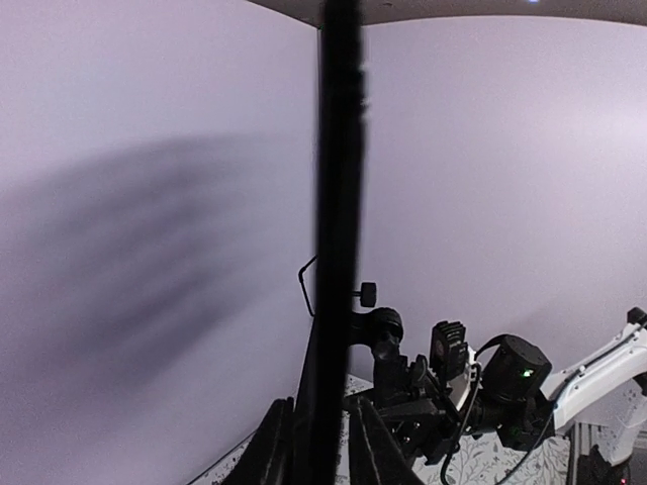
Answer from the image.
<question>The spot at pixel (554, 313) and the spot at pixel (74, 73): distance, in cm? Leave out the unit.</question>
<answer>96.4</answer>
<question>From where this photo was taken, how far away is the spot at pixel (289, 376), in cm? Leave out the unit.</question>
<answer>84.1</answer>
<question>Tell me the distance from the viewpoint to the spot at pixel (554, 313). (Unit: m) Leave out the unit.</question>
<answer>0.626</answer>
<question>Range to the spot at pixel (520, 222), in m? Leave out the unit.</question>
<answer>0.636</answer>
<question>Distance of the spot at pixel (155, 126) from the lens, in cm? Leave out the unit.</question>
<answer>45.6</answer>
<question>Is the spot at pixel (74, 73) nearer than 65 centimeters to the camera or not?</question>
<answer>yes</answer>
